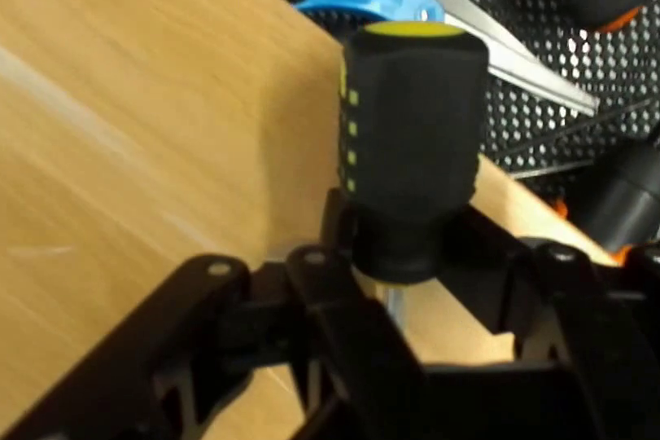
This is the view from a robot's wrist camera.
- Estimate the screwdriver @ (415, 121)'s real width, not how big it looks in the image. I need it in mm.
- My estimate is 32 mm.
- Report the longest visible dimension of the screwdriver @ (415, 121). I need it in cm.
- That's around 6.3 cm.
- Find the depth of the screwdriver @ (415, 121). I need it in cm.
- Maybe 13.4 cm.
